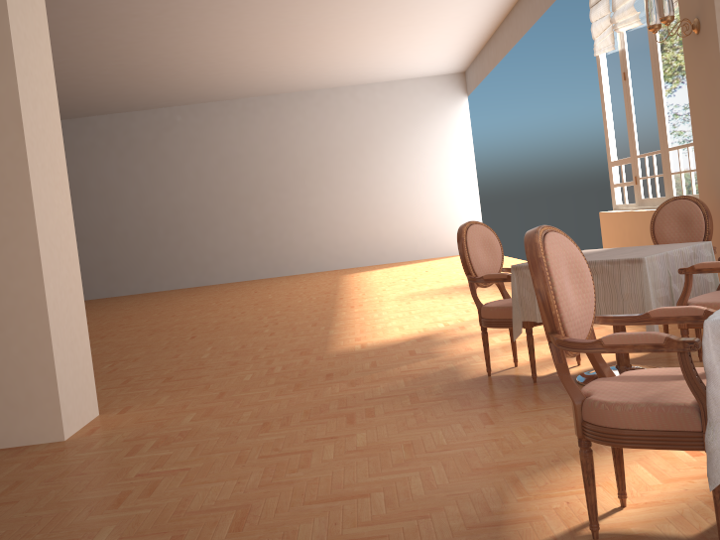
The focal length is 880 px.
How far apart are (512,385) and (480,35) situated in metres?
11.6

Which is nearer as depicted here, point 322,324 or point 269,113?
point 322,324

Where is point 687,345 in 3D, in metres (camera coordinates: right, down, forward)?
(0.85, 0.20, 2.29)

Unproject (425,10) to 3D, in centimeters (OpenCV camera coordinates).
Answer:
(98, -386, 1298)

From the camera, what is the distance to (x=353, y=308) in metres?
10.4

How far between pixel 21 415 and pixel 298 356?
253 centimetres

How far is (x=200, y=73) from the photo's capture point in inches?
625

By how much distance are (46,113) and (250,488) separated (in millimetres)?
2834

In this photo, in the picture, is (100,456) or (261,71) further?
(261,71)

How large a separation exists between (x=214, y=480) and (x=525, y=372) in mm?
2209

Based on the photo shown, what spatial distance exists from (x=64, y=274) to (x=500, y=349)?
2937 millimetres

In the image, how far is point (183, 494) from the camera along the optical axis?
11.8 ft

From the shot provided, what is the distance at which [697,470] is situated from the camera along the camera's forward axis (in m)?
3.10

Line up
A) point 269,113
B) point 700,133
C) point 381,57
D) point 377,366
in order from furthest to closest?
point 269,113
point 381,57
point 377,366
point 700,133

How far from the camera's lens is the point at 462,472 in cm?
341

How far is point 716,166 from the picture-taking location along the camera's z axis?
210 inches

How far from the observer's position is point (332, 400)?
5118mm

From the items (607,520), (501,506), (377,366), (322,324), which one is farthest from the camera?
(322,324)

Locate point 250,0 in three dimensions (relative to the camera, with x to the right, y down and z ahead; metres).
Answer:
(-1.41, -3.47, 11.27)

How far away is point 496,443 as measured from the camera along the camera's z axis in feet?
12.4

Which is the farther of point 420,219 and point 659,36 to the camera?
point 420,219

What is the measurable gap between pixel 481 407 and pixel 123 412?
2.36 m

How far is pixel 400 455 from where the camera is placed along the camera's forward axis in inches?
149
